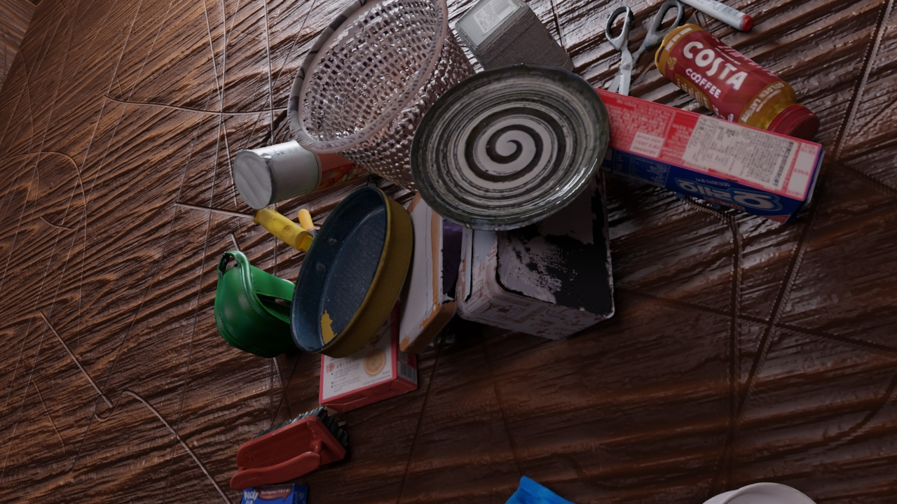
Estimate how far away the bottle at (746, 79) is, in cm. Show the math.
Edges: (661, 41), (812, 138)
Real size parallel to the image plane ≈ 17.1 cm
Apparent size = √((812 - 661)² + (138 - 41)²) = 179 px
Focal length ≈ 640 px
Distance = focal length · real size / apparent size = 640 · 17.1 / 179 = 61.1 cm
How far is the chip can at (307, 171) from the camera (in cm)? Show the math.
Edges: (244, 201), (359, 166)
Real size parallel to the image plane ≈ 15.4 cm
Apparent size = √((359 - 244)² + (201 - 166)²) = 120 px
Distance = focal length · real size / apparent size = 640 · 15.4 / 120 = 82.1 cm
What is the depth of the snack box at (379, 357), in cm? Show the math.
Edges: (319, 387), (416, 356)
Real size parallel to the image plane ≈ 11.9 cm
Apparent size = √((416 - 319)² + (387 - 356)²) = 102 px
Distance = focal length · real size / apparent size = 640 · 11.9 / 102 = 74.7 cm
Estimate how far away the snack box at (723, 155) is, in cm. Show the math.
Edges: (609, 133), (815, 185)
Real size parallel to the image plane ≈ 18.9 cm
Apparent size = √((815 - 609)² + (185 - 133)²) = 212 px
Distance = focal length · real size / apparent size = 640 · 18.9 / 212 = 57.1 cm
